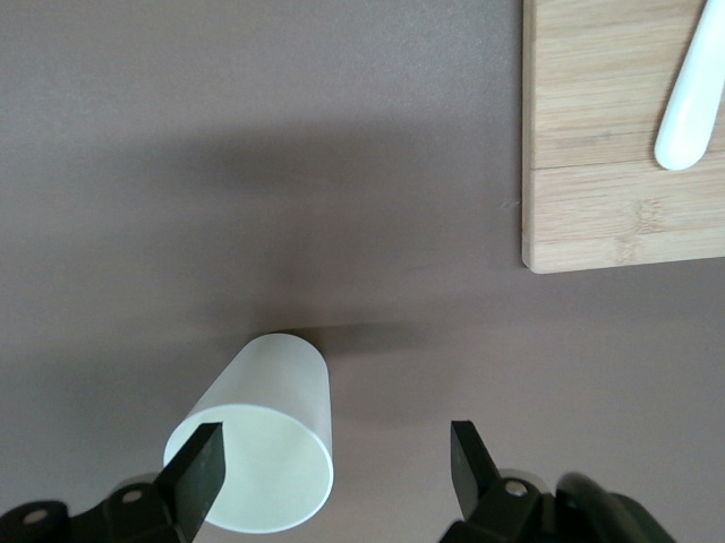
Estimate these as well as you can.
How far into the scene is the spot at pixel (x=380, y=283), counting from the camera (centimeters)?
24.4 cm
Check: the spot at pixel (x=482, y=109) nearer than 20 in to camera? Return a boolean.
true
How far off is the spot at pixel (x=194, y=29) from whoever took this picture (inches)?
7.9 in
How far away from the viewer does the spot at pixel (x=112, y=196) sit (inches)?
9.0 in
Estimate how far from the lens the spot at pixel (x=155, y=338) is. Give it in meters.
0.258 m
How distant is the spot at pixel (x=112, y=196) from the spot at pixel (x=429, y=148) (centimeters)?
16.7 cm
